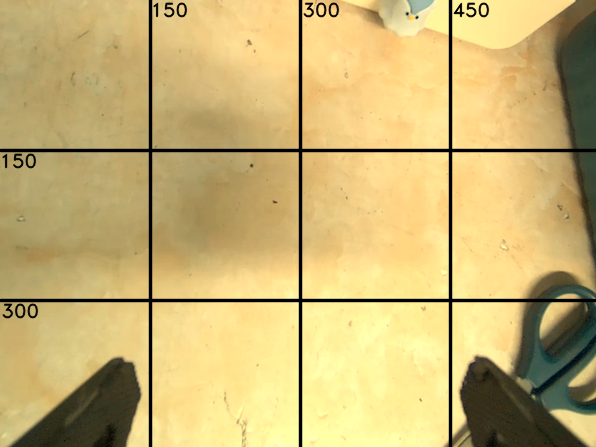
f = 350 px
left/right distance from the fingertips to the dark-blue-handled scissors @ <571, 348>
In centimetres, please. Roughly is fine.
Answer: right 15
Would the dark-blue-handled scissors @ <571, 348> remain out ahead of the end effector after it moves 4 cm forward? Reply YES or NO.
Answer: YES.
